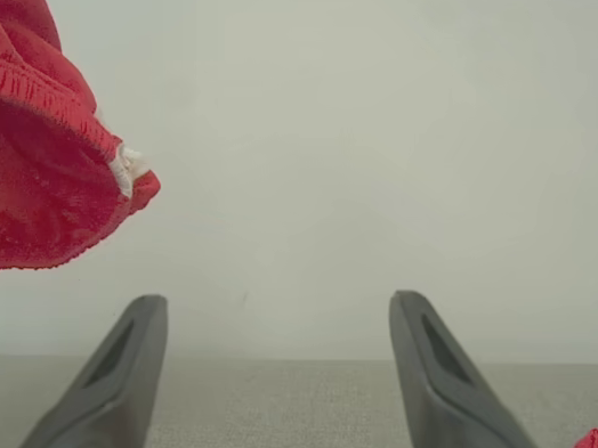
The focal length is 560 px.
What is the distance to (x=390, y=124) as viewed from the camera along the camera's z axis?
0.57 metres

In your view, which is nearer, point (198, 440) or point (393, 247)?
point (198, 440)

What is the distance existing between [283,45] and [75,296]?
0.37 m

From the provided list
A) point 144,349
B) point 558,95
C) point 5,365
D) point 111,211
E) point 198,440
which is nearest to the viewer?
point 144,349

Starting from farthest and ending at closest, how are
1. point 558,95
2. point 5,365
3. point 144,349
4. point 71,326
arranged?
point 71,326, point 558,95, point 5,365, point 144,349

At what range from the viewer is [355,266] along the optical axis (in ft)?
1.99

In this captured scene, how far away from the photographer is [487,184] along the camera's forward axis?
572mm

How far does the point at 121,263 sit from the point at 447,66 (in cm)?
40.2

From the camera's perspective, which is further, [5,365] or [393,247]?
[393,247]

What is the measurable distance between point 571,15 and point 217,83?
0.34m

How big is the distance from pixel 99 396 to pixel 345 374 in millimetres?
388

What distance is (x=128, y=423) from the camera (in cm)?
8.3

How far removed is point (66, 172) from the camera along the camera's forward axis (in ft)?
0.85

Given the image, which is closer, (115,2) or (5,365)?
(5,365)

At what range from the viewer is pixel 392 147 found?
1.889 ft

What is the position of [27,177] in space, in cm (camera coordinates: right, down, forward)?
(-12.3, -2.1, 25.9)

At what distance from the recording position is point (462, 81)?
0.56 m

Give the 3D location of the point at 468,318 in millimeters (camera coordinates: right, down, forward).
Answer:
(185, 103, 605)

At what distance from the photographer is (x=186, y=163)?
0.60 metres

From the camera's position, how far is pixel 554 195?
0.57m

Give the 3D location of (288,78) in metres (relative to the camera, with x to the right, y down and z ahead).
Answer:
(-0.011, -0.142, 0.573)

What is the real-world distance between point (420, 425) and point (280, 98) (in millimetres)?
515

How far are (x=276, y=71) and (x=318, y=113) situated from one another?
0.06 meters
